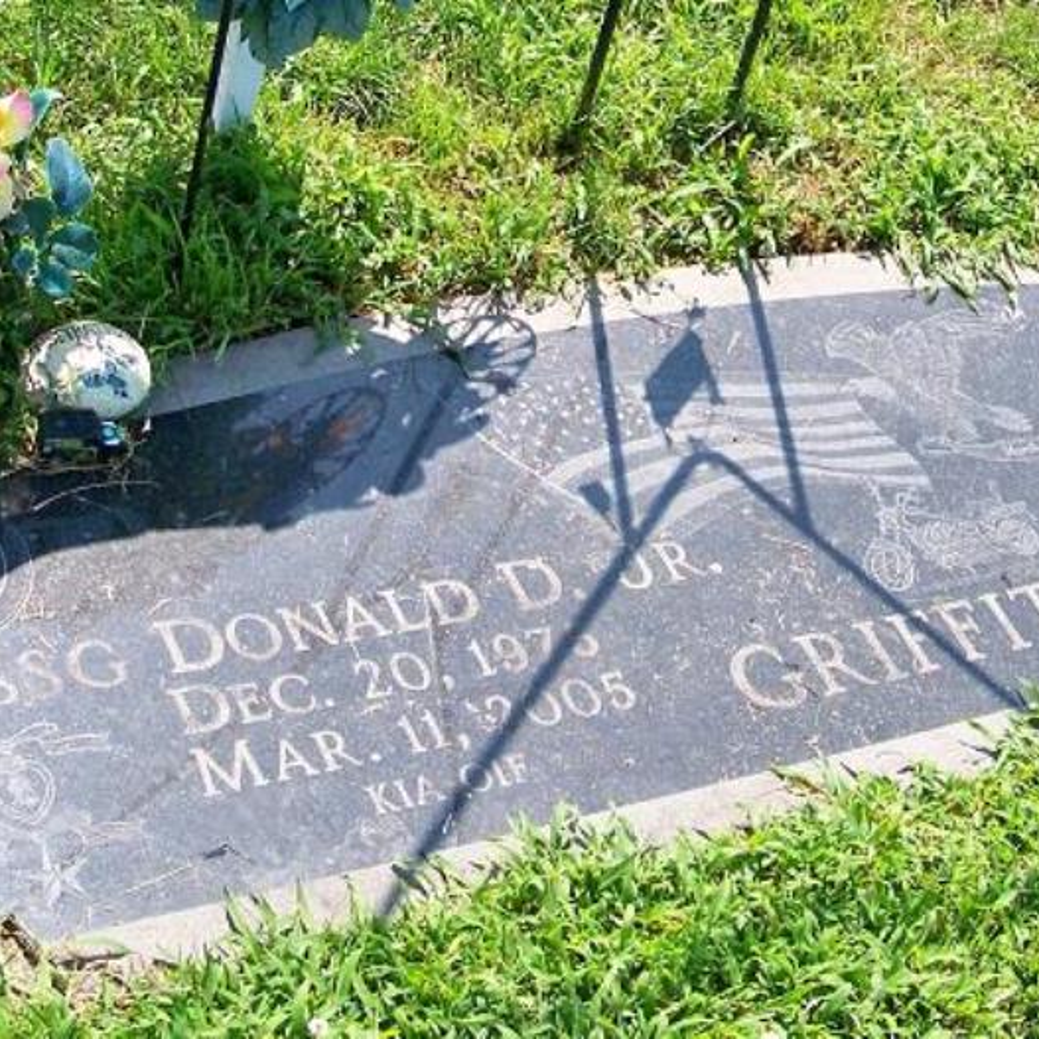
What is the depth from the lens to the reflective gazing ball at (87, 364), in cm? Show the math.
Opposite edges: (22, 370), (153, 370)
Physical size parallel to the image plane ≈ 20.6 cm
Size in the image = 153 - 22 = 131 px
Focal length ≈ 1780 px
Depth = focal length × physical size / size in the image = 1780 × 20.6 / 131 = 279.9 cm
